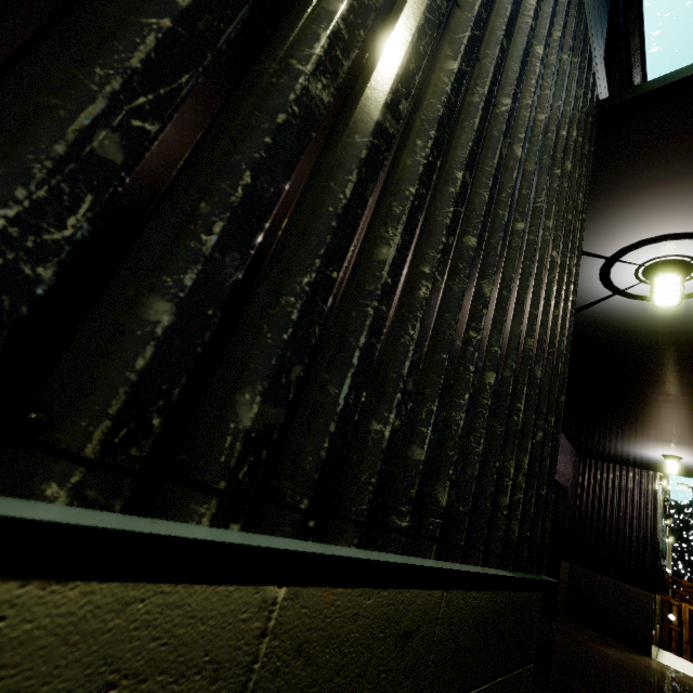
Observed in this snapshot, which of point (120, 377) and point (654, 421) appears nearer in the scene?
point (120, 377)

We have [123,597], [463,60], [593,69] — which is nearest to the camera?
[123,597]

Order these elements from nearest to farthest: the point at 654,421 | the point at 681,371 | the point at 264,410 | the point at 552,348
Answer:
the point at 264,410, the point at 552,348, the point at 681,371, the point at 654,421

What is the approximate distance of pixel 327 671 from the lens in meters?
0.62

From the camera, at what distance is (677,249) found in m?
3.63

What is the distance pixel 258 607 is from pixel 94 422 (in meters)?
0.37

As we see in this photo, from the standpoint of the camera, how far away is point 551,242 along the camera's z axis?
1727 millimetres

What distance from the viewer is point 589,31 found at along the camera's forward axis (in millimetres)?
2471

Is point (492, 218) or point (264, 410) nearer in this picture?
point (264, 410)

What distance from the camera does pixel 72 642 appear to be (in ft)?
1.17

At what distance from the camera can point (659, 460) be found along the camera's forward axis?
9.73 metres

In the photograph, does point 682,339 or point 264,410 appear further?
point 682,339

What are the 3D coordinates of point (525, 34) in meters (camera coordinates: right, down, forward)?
(0.74, -1.28, 1.42)

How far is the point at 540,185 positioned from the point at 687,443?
32.8 feet

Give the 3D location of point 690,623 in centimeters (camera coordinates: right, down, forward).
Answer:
(1367, 1100, 1377)

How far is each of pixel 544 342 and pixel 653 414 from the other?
26.2 feet

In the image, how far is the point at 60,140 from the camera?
35 cm

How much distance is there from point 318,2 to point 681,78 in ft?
10.7

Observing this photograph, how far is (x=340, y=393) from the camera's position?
2.10ft

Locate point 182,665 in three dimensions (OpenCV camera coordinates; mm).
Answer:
(-207, 402, 436)

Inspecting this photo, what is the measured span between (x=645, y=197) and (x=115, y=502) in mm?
4480

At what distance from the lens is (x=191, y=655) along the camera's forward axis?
444mm

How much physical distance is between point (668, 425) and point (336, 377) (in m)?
9.92
